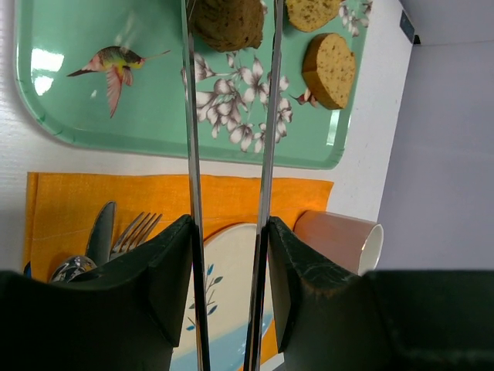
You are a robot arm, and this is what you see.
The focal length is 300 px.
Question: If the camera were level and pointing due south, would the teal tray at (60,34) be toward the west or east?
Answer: East.

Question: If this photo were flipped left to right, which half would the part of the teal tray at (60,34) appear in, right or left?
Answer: Right.

